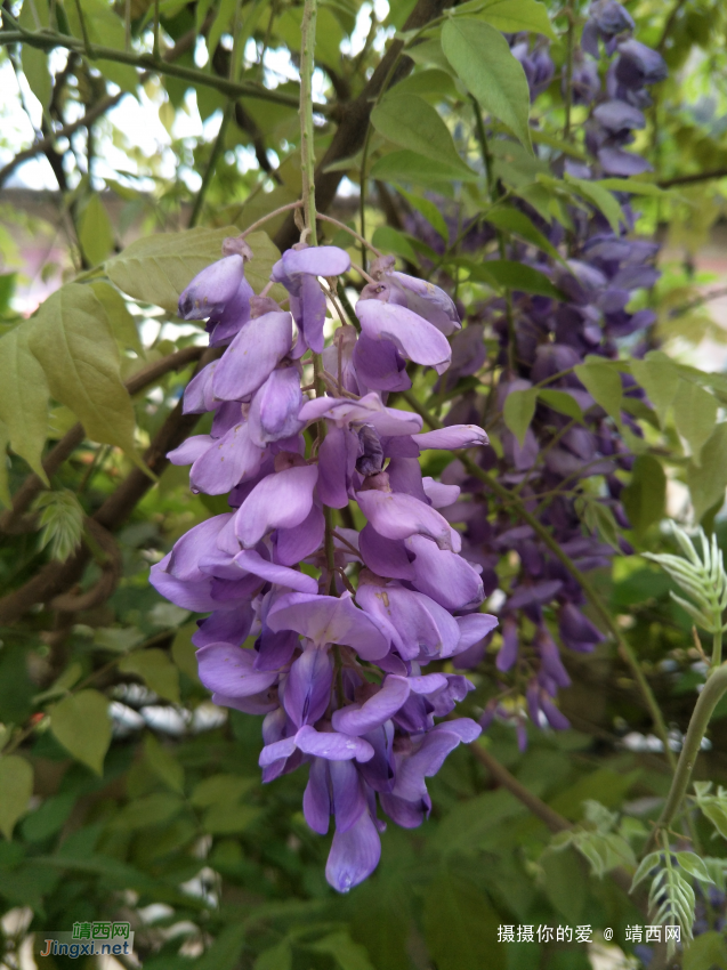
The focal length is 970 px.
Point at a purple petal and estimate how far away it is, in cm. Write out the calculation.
Position in the image: (406, 518)
Edges: (356, 498), (460, 540)
Apparent size = sqrt((460 - 356)^2 + (540 - 498)^2) = 112 px
Physical size: about 2.6 cm
Distance from the camera = focal length * physical size / apparent size = 970 * 2.6 / 112 = 22.5 cm
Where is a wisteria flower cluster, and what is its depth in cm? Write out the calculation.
Position in the image: (312, 563)
Edges: (293, 248), (366, 873)
Apparent size = sqrt((366 - 293)^2 + (873 - 248)^2) = 629 px
Physical size: about 15.1 cm
Distance from the camera = focal length * physical size / apparent size = 970 * 15.1 / 629 = 23.3 cm
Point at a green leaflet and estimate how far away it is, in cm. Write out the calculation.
Position in the image: (82, 363)
Edges: (55, 292), (139, 459)
Apparent size = sqrt((139 - 55)^2 + (459 - 292)^2) = 187 px
Physical size: about 5.3 cm
Distance from the camera = focal length * physical size / apparent size = 970 * 5.3 / 187 = 27.5 cm
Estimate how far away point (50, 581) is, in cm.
39.0
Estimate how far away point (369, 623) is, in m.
0.220
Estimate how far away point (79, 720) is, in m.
0.370
